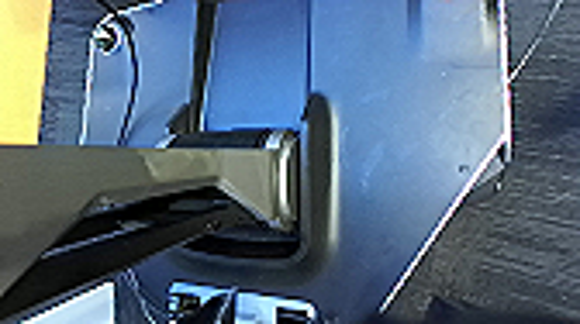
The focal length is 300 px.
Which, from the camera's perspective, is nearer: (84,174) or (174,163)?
(84,174)

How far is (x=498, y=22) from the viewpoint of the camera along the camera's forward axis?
0.354 m

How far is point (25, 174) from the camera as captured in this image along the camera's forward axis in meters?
0.130

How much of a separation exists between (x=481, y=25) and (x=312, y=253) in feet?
1.153

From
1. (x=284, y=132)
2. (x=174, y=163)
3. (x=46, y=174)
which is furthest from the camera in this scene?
(x=284, y=132)

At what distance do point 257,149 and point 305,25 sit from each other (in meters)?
0.267

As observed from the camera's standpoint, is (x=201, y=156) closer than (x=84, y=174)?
No

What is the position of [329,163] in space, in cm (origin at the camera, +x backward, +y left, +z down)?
(-40.6, -6.4, -0.1)

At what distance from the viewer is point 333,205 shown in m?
0.401

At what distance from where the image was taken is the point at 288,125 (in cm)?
46.0

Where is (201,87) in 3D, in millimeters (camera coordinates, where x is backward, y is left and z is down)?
(-510, 135, -130)

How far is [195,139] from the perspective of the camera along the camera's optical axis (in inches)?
15.22

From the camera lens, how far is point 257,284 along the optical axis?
42.9 centimetres

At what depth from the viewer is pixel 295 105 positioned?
18.22 inches

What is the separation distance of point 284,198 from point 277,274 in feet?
0.430

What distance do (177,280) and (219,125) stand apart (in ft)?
0.838

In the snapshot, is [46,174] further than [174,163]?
No

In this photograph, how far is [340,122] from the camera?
0.408 metres

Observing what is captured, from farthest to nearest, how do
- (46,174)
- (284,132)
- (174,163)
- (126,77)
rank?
(126,77) → (284,132) → (174,163) → (46,174)

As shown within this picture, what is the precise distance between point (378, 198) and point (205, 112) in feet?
1.017

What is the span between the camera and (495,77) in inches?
13.92

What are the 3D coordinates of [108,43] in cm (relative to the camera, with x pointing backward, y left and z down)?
(-54.6, 31.5, -22.2)
